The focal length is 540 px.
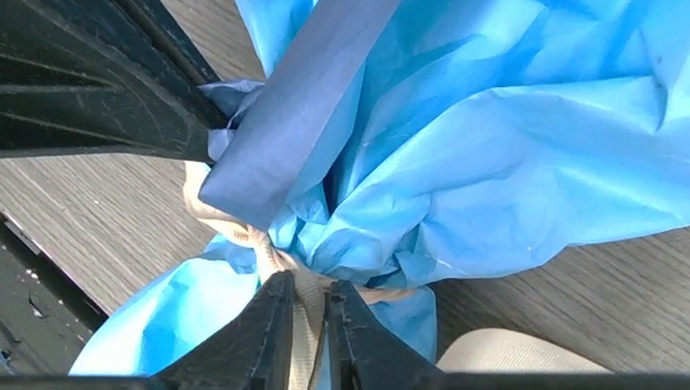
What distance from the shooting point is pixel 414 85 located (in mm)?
142

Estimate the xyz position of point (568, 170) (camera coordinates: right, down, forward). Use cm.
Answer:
(5.5, -0.6, 13.6)

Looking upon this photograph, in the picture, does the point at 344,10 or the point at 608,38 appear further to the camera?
the point at 608,38

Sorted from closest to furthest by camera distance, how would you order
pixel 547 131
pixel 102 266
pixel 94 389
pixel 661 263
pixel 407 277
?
pixel 94 389, pixel 547 131, pixel 407 277, pixel 661 263, pixel 102 266

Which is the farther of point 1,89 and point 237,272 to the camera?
point 237,272

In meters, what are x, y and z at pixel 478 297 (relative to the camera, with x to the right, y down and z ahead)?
(0.050, 0.039, 0.204)

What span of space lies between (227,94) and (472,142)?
0.209 ft

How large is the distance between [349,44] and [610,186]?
0.08 m

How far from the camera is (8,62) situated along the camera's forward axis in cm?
11.8

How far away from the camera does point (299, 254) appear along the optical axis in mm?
149

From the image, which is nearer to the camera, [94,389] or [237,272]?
[94,389]

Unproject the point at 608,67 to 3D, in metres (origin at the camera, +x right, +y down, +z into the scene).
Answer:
(0.067, -0.032, 0.141)

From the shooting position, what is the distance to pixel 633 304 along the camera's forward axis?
0.609 ft

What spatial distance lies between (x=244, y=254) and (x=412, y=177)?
6.6 centimetres

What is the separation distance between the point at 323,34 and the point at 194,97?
0.140ft

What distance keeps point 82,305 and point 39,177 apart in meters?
0.07

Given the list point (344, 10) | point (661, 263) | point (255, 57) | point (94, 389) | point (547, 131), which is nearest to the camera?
point (94, 389)

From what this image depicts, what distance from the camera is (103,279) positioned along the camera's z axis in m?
0.28

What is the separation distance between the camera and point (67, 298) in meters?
0.29

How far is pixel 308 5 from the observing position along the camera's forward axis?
6.49 inches

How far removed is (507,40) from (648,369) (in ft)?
0.43

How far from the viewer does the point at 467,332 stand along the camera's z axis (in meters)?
0.21

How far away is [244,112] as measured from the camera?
135 millimetres
